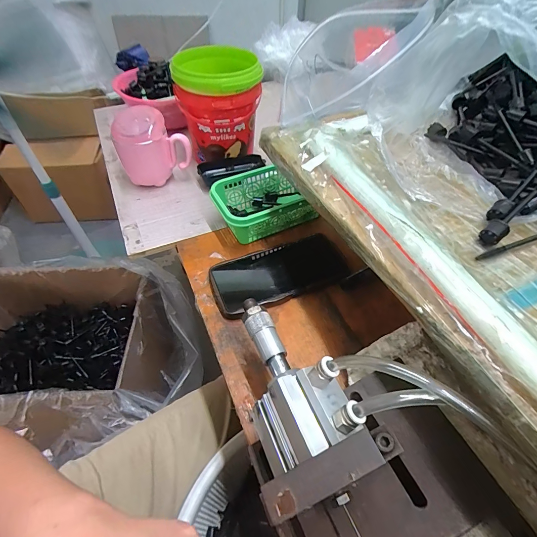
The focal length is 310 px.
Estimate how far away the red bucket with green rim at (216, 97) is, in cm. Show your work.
Opposite edges: (216, 45), (216, 160)
True size ≈ 19.2 cm
Size in the image = 160 − 45 = 115 px
Distance from the camera = focal length × true size / size in the image = 310 × 19.2 / 115 = 51.8 cm
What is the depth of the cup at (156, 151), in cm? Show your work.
Opposite edges: (113, 145), (191, 145)
True size ≈ 12.5 cm
Size in the image = 191 − 113 = 78 px
Distance from the camera = focal length × true size / size in the image = 310 × 12.5 / 78 = 49.7 cm
